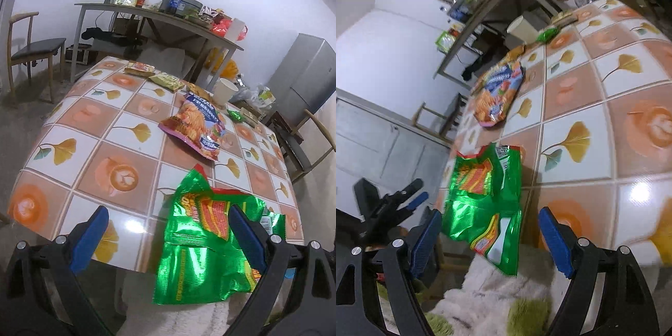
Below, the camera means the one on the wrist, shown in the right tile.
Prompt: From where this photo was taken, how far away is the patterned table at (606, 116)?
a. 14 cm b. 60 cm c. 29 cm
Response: a

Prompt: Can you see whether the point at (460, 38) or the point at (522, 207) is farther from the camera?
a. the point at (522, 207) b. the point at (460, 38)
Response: b

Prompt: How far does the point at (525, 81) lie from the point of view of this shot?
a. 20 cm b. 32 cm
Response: b

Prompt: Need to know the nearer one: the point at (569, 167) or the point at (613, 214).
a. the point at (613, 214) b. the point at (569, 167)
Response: a

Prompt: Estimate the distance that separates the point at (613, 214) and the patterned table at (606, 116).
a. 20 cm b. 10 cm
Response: b

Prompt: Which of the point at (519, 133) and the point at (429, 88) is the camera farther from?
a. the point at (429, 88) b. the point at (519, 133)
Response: a

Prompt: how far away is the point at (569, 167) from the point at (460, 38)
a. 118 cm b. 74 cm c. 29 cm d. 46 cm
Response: a

